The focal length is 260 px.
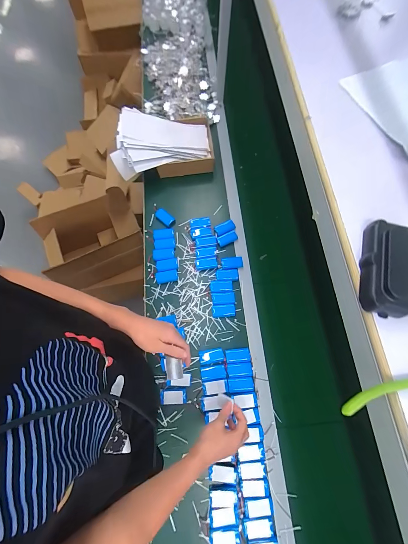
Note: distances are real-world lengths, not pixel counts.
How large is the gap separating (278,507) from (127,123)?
1.176 meters

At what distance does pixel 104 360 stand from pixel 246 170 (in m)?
0.811

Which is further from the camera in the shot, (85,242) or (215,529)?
(85,242)

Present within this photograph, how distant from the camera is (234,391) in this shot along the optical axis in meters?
0.675

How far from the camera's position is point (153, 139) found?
33.92 inches

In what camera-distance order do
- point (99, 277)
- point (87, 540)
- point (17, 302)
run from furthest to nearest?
point (99, 277)
point (87, 540)
point (17, 302)

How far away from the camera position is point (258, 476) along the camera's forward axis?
0.612m

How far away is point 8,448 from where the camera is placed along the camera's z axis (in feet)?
0.666

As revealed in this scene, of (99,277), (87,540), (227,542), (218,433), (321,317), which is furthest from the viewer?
(99,277)

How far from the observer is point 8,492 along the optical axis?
19.2 centimetres

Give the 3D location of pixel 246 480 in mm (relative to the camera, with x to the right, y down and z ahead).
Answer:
(101, 498, 611)

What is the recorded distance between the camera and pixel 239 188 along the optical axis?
94.2 centimetres

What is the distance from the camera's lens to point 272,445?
64.2cm

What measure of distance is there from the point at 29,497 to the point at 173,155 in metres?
0.873

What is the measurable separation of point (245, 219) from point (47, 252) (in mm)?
854

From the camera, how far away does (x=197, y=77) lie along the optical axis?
1.027 m

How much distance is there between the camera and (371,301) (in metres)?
0.267

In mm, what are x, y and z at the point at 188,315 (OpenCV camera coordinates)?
(-47, 130, 762)

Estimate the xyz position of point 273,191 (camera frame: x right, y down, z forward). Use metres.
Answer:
(0.241, -0.280, 0.893)

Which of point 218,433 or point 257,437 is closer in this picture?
point 218,433

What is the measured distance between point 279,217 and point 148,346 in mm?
606

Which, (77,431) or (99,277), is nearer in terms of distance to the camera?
(77,431)

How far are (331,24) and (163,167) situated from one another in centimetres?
55.1
